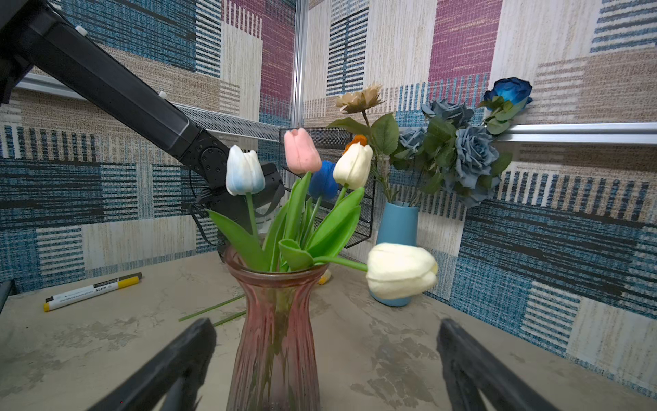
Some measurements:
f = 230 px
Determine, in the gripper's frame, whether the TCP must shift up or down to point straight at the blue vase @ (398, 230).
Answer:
It's down.
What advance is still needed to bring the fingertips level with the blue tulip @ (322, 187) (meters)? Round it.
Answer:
Close to 0.19 m.
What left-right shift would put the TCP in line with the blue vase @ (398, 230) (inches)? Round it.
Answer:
My estimate is 6 in right.
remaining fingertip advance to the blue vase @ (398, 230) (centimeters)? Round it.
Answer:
Close to 36 cm.
